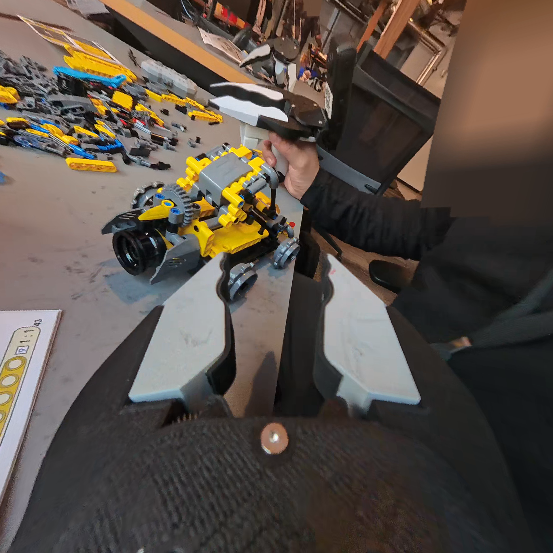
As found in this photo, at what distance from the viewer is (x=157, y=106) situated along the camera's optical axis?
0.423 m

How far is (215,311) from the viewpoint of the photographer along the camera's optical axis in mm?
89

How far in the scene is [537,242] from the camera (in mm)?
199

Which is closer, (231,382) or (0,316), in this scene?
(231,382)

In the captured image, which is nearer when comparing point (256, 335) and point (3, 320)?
point (3, 320)

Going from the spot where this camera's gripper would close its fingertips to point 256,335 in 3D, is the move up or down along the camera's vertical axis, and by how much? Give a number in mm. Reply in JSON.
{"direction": "down", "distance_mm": 64}

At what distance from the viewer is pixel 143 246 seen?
0.151 m

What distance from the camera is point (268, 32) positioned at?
3.173 metres

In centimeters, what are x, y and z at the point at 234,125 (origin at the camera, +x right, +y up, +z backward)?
(-10.1, 36.6, -56.1)

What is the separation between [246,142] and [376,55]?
90.7 centimetres

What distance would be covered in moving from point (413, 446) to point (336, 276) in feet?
0.225

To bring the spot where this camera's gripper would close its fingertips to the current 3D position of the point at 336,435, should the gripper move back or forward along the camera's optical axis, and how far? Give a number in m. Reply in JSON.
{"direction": "back", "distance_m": 0.102}

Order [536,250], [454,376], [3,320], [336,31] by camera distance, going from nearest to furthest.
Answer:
1. [454,376]
2. [3,320]
3. [536,250]
4. [336,31]

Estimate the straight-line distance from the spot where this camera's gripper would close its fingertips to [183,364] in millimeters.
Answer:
97

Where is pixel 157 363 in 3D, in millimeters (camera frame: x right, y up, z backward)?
(-36, -26, -69)

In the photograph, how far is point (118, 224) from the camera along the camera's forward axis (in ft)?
0.543

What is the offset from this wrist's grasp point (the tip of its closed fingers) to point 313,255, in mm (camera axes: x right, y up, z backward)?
(136, 61, -703)

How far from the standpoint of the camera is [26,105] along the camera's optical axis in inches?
9.61

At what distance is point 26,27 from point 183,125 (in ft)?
1.034

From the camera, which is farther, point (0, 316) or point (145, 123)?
point (145, 123)

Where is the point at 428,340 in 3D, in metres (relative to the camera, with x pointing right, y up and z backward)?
(0.158, -0.066, -0.241)

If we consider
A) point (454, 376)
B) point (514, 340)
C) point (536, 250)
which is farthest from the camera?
point (536, 250)

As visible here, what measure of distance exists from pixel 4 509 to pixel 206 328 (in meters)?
0.107

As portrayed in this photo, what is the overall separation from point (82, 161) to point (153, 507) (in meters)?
0.295

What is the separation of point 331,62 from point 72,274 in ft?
1.153

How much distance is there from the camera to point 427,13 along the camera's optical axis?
4789mm

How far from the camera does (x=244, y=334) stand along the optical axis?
0.614 feet
